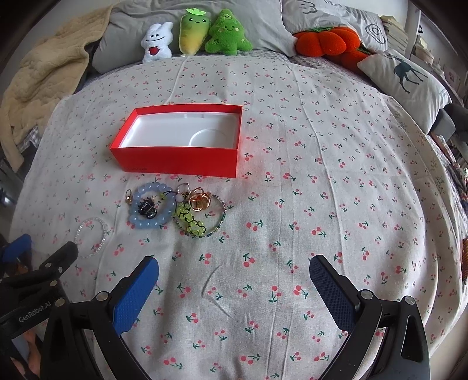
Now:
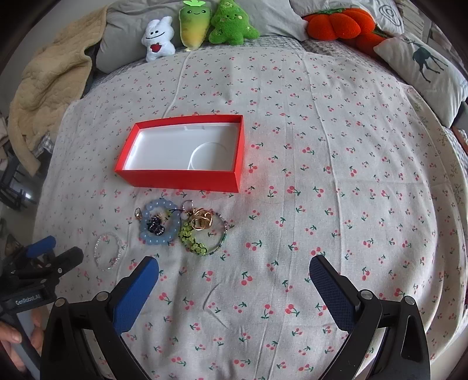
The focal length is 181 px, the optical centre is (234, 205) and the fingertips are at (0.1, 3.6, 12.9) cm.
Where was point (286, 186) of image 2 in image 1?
[282, 172]
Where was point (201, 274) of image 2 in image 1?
[198, 256]
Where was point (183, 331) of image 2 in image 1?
[178, 324]
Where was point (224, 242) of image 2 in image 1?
[223, 223]
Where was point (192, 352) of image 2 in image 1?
[189, 351]
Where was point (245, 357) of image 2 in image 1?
[253, 352]
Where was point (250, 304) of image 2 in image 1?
[256, 287]
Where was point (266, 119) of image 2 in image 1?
[260, 117]
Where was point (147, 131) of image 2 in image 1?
[145, 117]
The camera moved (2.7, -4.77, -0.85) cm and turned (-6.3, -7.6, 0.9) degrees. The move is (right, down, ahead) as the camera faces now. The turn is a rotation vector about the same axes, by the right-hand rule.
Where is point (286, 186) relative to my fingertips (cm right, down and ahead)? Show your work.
Match in image 1: (282, 172)
Lens distortion: small
Corrected for the turn = (282, 172) rotated by (6.3, 7.6, -0.9) degrees = (310, 148)
Shift in y = 148 - 186 = -38 px
Pixels from centre = 148 - 205 = -57 px
Depth = (focal length * move down - pixels from centre * move ahead) / shift = (181 * (-4.77) - (-57) * (-0.85)) / (-38) = (-863.37 - 48.45) / (-38) = -911.82 / (-38) = 24.0 cm
Right of the camera: about 7.1 cm
Down from the camera: about -2.7 cm
From the fingertips = (right, down, depth) - fingertips = (7.1, -2.7, 24.0) - (0.1, 3.6, 12.9) = (7.0, -6.3, 11.1) cm
Between the fingers? no
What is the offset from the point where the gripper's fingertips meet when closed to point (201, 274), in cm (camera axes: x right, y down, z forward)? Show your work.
Match in image 1: (198, 256)
Lens distortion: small
Corrected for the turn = (198, 256) rotated by (6.3, 7.6, -0.9) degrees = (224, 235)
Shift in y = 235 - 274 = -39 px
Pixels from centre = 235 - 205 = 30 px
Depth = (focal length * move down - pixels from centre * move ahead) / shift = (181 * (-4.77) - 30 * (-0.85)) / (-39) = (-863.37 - (-25.5)) / (-39) = -837.87 / (-39) = 21.5 cm
Right of the camera: about -4.3 cm
Down from the camera: about 8.7 cm
From the fingertips = (right, down, depth) - fingertips = (-4.3, 8.7, 21.5) - (0.1, 3.6, 12.9) = (-4.4, 5.1, 8.6) cm
Between the fingers? no
